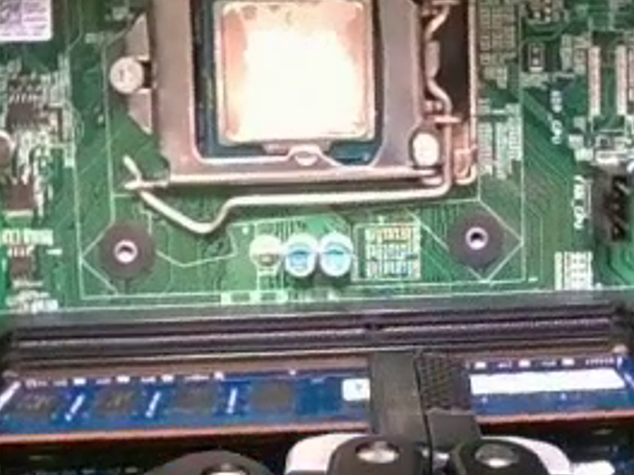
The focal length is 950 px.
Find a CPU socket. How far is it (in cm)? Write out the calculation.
Position in the image: (279, 77)
Opposite edges: (127, 99), (474, 76)
Span in the image = sqrt((474 - 127)^2 + (99 - 76)^2) = 348 px
Actual span ≈ 7.3 cm
Distance from the camera = focal length * actual span / span in the image = 950 * 7.3 / 348 = 19.9 cm
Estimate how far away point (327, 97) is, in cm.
19.6
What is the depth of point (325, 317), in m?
0.199
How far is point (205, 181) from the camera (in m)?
0.197
